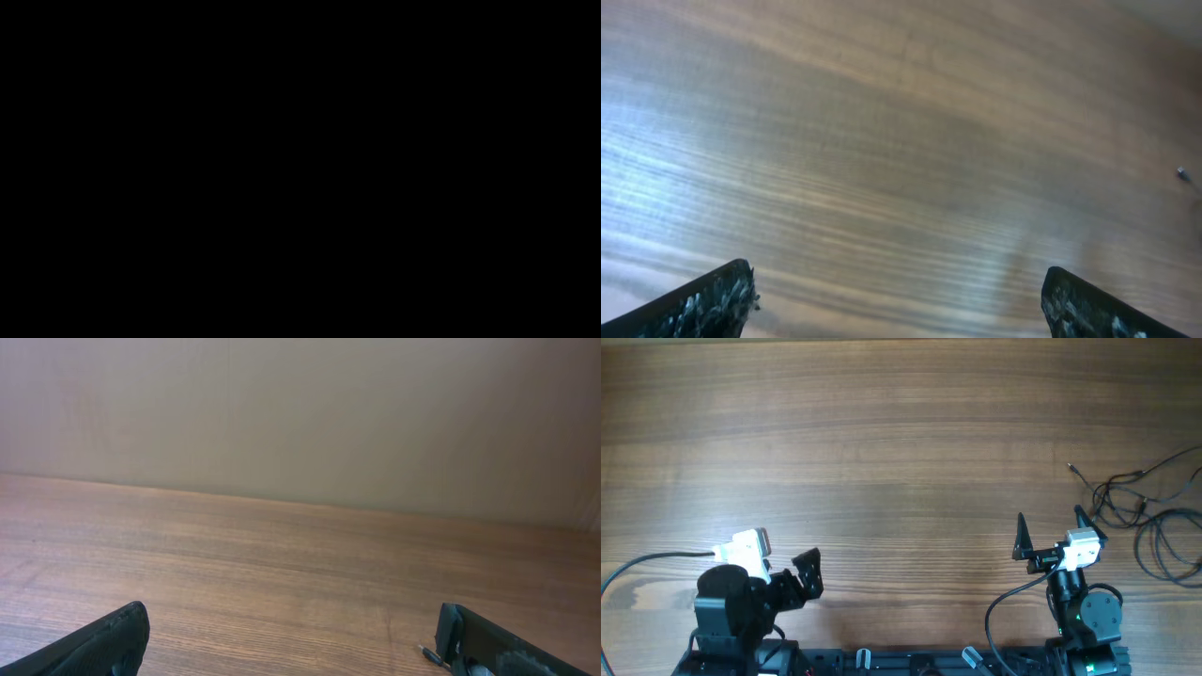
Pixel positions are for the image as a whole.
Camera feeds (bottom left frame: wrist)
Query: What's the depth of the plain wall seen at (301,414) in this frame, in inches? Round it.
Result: ~23 inches.
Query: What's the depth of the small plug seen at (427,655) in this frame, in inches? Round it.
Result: ~12 inches.
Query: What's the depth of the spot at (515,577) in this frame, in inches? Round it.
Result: ~18 inches.
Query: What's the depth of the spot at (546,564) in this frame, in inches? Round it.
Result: ~19 inches.
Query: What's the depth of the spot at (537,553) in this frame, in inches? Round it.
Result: ~20 inches.
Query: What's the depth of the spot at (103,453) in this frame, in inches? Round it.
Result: ~26 inches.
